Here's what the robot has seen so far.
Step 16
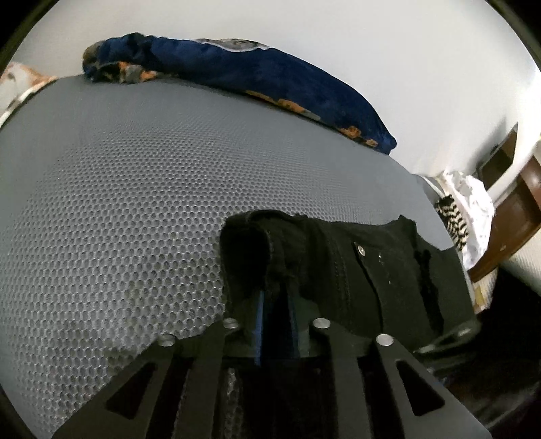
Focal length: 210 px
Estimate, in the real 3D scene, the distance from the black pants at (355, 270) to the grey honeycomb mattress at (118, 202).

18.5 centimeters

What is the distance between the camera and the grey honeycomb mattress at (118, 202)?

12.2 centimeters

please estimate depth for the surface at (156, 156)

16.3 centimeters

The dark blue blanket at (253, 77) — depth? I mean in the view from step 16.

29.6 centimeters

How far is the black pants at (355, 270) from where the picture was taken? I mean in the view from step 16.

14.8 centimeters

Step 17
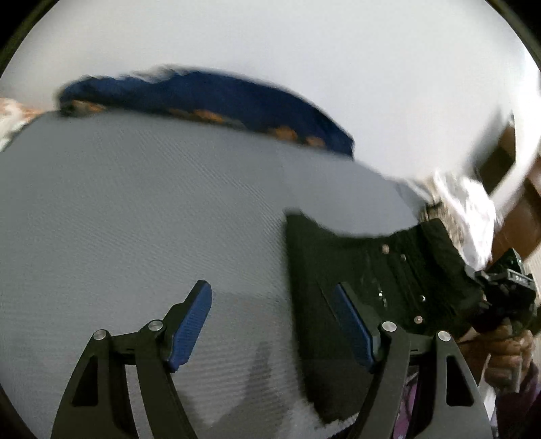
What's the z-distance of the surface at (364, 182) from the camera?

56.2 centimeters

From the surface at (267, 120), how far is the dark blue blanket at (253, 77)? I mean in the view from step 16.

9.1 centimeters

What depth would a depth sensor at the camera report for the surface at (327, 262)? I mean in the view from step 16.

13.4 centimeters

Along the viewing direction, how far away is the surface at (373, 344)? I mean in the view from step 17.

6.2 centimeters

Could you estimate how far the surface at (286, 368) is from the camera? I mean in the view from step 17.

16.3 centimeters

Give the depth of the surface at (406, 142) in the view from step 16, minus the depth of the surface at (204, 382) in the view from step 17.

52.7 centimeters

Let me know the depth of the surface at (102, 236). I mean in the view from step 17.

17.0 centimeters

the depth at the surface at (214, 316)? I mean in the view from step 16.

11.2 centimeters

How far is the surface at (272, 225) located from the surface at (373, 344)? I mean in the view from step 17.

23.1 centimeters

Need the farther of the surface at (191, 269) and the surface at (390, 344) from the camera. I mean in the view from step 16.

the surface at (191, 269)

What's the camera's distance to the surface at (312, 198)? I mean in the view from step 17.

37.4 centimeters

